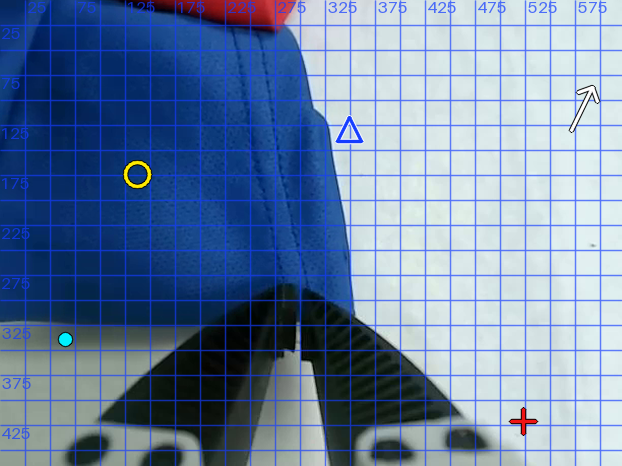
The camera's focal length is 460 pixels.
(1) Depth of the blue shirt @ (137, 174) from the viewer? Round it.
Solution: 13 cm
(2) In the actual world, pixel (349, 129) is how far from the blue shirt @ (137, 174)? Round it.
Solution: 6 cm
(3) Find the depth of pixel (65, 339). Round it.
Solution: 14 cm
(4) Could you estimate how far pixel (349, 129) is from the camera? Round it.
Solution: 14 cm
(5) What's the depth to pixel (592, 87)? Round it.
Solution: 14 cm
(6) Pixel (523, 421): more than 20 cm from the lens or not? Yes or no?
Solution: No
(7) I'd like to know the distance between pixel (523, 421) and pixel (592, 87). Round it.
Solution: 10 cm
